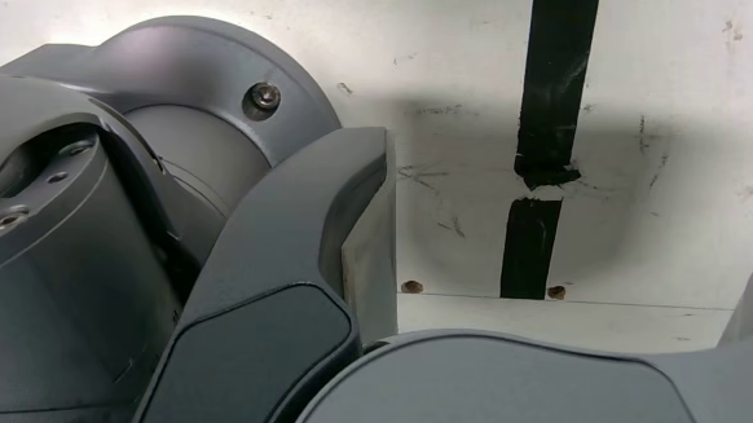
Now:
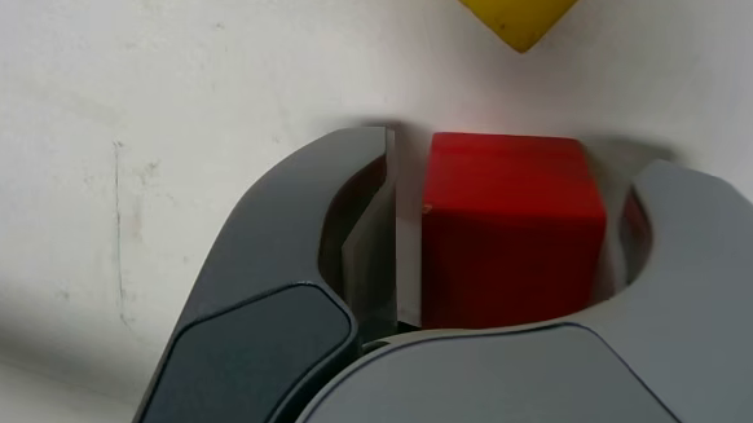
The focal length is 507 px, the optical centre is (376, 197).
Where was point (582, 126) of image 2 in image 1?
out of view
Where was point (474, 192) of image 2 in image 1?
out of view
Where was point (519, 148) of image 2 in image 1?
out of view
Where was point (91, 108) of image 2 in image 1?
out of view
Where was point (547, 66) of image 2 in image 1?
out of view
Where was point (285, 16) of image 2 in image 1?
out of view
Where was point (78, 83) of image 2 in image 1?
out of view
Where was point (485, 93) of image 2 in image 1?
out of view
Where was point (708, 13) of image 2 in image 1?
out of view
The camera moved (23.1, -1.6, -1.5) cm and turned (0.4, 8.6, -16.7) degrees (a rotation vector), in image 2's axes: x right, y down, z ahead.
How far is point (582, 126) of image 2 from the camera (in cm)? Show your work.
Match in image 1: out of view, so can't triangulate
Depth ≈ 13.5 cm
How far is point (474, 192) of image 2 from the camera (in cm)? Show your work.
Match in image 1: out of view, so can't triangulate
Depth ≈ 11.3 cm
